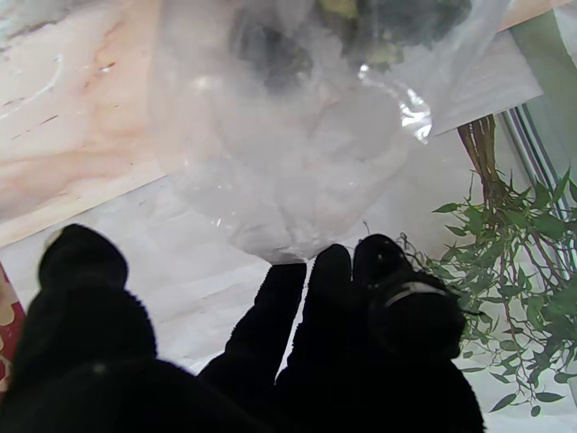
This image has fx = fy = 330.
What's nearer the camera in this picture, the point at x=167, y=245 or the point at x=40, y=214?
the point at x=40, y=214
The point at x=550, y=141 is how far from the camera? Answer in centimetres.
40.1 centimeters
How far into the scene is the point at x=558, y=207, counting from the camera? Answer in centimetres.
39.7 centimeters
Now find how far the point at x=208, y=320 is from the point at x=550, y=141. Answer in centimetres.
50.0 centimeters
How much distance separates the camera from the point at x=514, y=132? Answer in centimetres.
41.0 centimeters
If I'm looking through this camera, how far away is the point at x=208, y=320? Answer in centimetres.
45.5 centimeters
